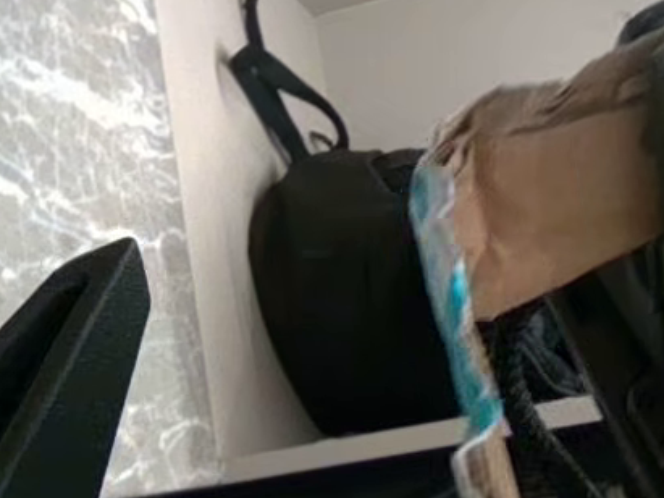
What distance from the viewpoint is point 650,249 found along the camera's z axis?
0.498ft

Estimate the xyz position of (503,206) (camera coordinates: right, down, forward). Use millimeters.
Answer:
(23, -6, 138)

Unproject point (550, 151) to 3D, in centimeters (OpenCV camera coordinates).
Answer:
(2.8, -1.3, 13.6)

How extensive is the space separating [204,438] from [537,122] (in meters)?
0.684

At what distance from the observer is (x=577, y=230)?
0.141 m

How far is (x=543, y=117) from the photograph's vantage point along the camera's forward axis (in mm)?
135

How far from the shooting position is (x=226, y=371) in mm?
861

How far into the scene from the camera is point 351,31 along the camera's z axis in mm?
1163

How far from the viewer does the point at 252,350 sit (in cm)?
91.6

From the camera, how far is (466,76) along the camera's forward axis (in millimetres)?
1104

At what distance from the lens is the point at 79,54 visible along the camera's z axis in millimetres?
798

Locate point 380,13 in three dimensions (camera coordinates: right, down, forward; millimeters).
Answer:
(54, -250, 1154)

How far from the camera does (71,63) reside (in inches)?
30.80
